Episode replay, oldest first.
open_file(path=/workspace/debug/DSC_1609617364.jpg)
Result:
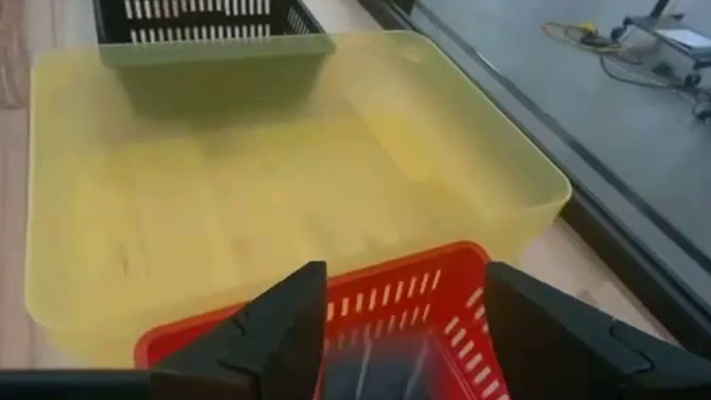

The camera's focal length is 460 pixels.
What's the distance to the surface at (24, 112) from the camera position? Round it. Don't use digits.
Thirty-two centimetres
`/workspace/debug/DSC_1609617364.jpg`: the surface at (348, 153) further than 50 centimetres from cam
Nope
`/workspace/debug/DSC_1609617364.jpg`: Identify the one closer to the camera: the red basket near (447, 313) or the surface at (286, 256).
The red basket near (447, 313)
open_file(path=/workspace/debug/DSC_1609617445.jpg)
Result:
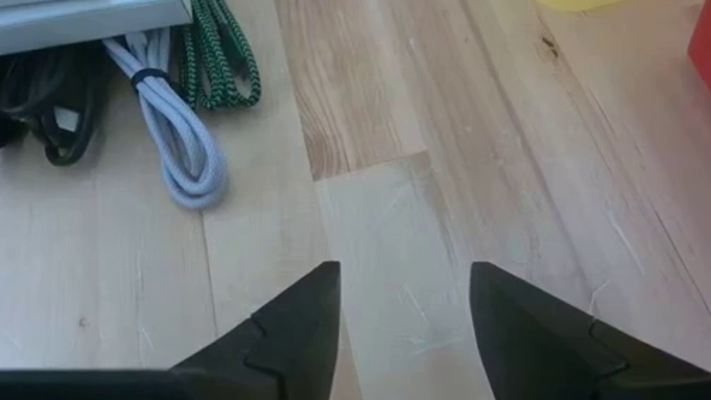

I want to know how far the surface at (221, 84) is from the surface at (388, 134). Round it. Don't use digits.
Seven centimetres
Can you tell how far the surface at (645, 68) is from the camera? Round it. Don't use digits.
Seventeen centimetres
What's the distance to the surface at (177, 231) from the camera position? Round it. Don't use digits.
Seventeen centimetres
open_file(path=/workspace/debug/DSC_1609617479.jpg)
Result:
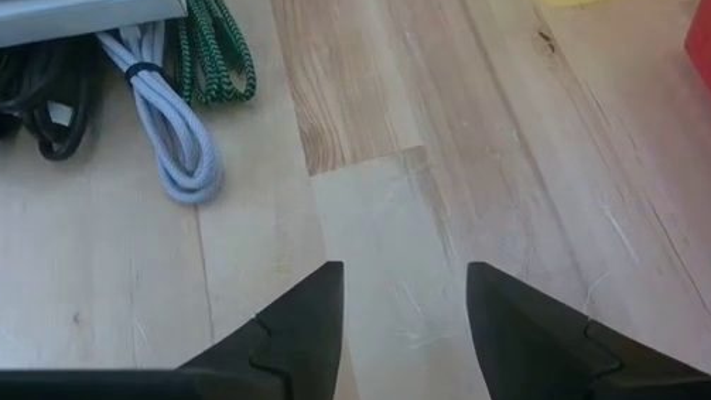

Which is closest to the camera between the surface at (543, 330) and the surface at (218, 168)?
The surface at (543, 330)
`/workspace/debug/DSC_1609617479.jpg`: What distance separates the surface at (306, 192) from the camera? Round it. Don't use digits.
Seventeen centimetres
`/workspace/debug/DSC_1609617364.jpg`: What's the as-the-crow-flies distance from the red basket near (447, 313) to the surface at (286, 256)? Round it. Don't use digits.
Ten centimetres
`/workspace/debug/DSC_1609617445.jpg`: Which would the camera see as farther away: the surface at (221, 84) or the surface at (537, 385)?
The surface at (221, 84)
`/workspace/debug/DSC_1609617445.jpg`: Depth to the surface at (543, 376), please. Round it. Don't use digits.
Seven centimetres
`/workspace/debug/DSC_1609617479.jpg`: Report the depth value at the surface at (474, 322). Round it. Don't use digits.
Ten centimetres
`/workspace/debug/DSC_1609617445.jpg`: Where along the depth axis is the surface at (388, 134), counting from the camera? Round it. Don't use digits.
Seventeen centimetres
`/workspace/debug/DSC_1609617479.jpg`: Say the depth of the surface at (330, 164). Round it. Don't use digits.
Seventeen centimetres
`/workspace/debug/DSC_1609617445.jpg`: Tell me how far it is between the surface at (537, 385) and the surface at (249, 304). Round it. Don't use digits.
Eleven centimetres
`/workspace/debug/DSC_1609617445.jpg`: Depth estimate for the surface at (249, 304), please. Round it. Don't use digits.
Sixteen centimetres
